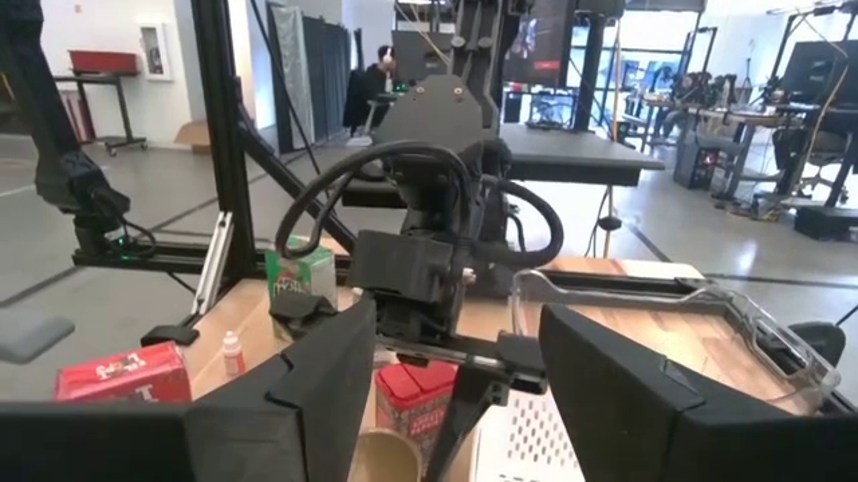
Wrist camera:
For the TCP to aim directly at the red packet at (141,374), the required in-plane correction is 204mm left and 131mm down.
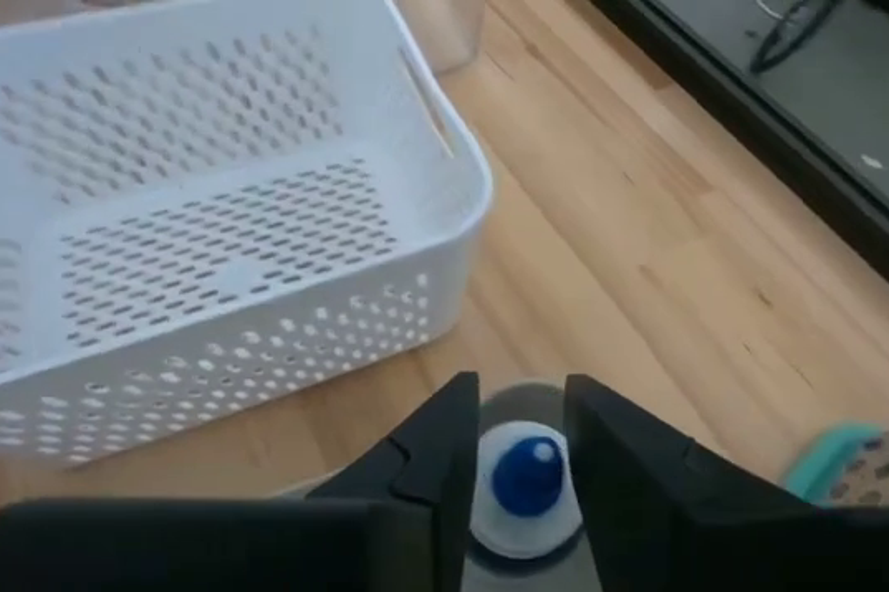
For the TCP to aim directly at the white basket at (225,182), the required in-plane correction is 140mm left and 16mm up.
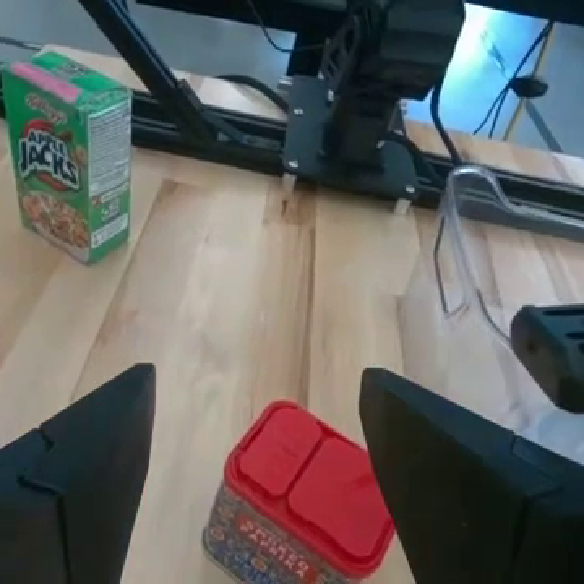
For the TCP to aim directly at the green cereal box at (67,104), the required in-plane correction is 99mm left and 52mm up.
